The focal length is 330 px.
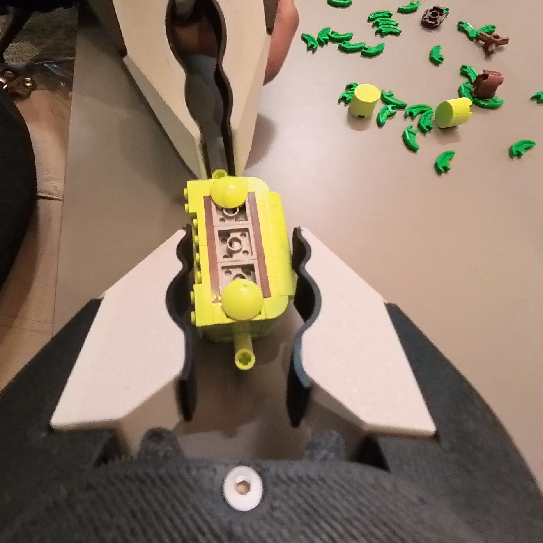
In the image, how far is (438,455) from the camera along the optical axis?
6.2 cm

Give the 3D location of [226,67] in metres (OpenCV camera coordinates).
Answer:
(-0.021, -0.091, 0.142)

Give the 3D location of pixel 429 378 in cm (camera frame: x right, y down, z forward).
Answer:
(3.3, 2.3, 7.5)

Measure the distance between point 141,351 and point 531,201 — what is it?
229 millimetres

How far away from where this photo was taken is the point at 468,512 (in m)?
0.055

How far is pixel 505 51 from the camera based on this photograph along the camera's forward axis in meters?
0.254

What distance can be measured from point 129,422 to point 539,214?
234 mm

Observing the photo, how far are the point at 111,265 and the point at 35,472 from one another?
0.128m

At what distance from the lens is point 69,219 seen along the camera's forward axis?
0.173 metres

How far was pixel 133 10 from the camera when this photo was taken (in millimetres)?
128

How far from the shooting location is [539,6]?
0.907ft

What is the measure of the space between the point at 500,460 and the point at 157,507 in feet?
0.189

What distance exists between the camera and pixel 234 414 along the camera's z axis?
148 millimetres

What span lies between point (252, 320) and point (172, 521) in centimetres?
7.8

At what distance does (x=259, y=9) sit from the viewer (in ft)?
0.459

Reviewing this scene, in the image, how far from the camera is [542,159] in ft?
0.713

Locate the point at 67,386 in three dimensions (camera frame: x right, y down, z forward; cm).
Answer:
(-4.3, 2.4, 6.6)
